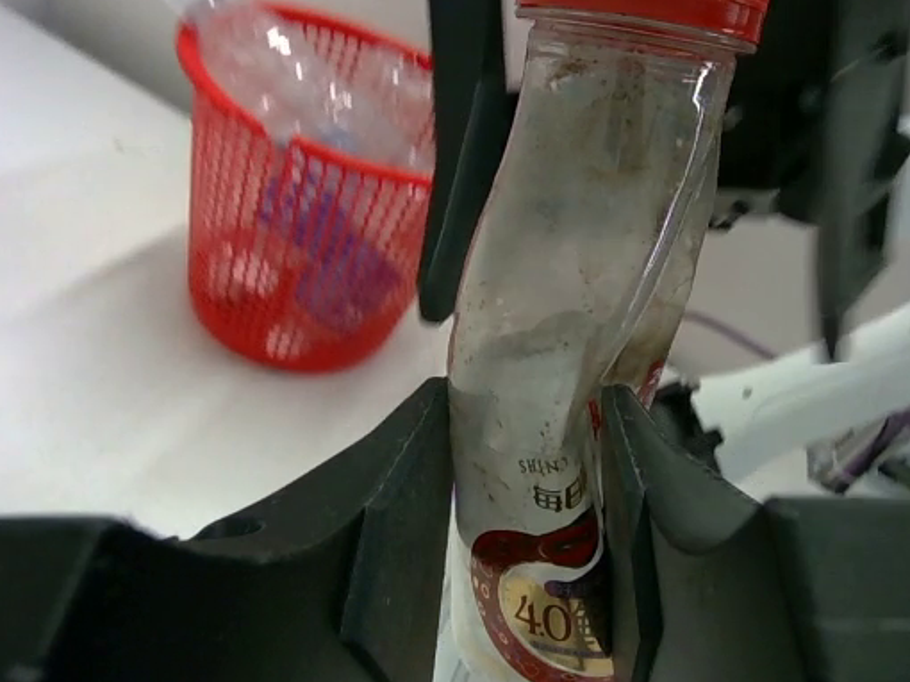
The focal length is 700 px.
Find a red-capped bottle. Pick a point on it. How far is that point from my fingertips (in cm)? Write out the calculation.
Where the fingertips would meet: at (527, 399), depth ≈ 14.9 cm
Red-capped bottle: at (595, 241), depth ≈ 12.8 cm
Ahead = object depth − fingertip depth = 12.8 − 14.9 = -2.1 cm
Right of the fingertips ≈ 1.3 cm
Down from the fingertips ≈ -3.1 cm
Total distance = √(ahead² + right² + down²) = √((-2.1)² + 1.3² + (-3.1)²) = 4.0 cm
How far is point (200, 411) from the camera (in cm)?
50.2
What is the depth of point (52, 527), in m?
0.034
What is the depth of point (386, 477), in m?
0.091
